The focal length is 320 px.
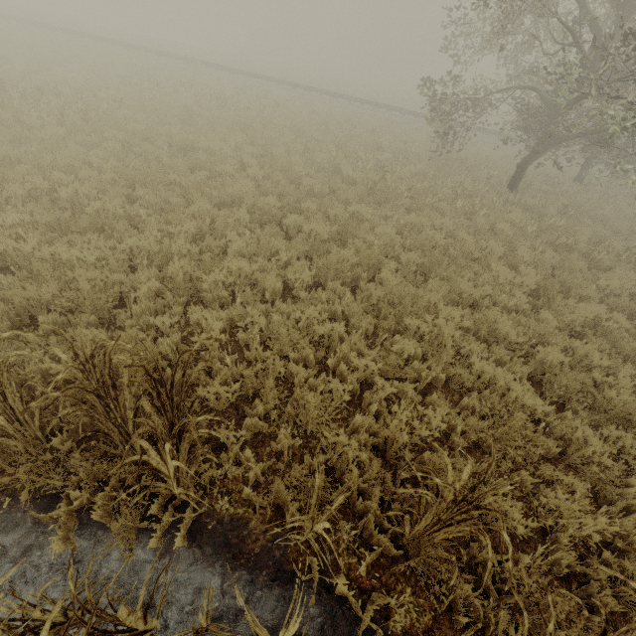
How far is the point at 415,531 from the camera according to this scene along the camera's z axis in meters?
3.11

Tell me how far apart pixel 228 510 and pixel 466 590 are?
8.00 ft

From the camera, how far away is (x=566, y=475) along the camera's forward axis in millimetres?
4402

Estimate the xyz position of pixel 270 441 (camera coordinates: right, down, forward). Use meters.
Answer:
(-0.57, 1.50, 3.85)

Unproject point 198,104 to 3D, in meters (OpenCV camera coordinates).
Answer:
(-5.77, -10.26, 15.31)

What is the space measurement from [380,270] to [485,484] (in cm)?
486

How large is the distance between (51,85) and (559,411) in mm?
20037

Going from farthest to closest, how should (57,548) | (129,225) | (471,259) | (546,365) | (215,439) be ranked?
(471,259) → (129,225) → (546,365) → (215,439) → (57,548)

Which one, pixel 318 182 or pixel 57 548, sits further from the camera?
pixel 318 182

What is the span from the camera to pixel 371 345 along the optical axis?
5660 millimetres

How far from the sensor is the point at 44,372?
3.95 metres

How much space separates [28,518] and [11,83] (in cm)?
1574

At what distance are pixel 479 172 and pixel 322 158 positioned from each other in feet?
27.0

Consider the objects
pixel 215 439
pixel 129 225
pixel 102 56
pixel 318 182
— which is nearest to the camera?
pixel 215 439

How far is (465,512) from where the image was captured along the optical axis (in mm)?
2623

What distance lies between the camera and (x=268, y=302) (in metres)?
5.89

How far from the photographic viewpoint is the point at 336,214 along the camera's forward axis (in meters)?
8.93

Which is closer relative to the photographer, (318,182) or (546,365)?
(546,365)

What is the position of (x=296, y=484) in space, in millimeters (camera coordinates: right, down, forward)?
(-248, 1931, 3689)

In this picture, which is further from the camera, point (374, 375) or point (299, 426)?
point (374, 375)

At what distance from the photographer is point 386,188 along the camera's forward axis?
10.7m

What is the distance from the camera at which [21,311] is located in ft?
14.9
